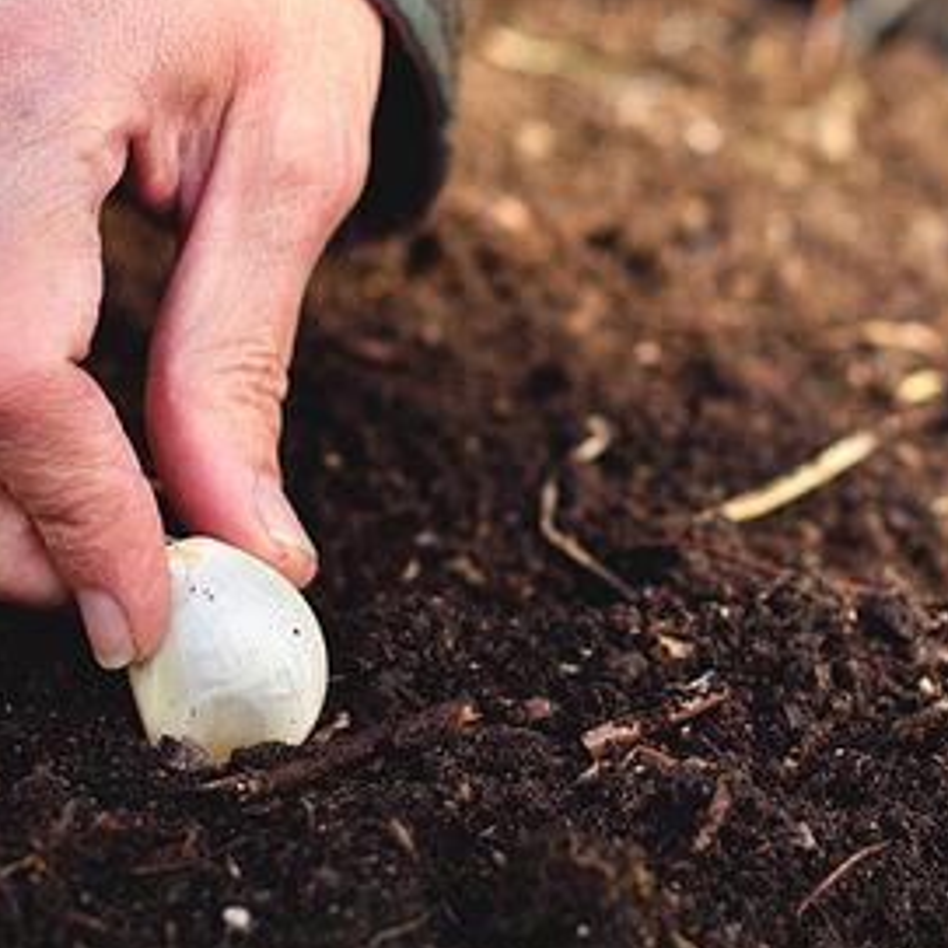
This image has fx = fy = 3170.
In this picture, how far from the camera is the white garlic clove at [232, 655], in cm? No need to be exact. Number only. 44
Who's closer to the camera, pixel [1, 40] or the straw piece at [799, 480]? pixel [1, 40]
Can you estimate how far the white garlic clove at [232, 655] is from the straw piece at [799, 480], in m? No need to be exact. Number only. 0.13
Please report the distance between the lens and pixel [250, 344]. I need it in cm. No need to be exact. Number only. 45
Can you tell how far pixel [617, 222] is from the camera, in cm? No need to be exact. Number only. 60
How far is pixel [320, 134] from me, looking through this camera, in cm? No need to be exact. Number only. 47
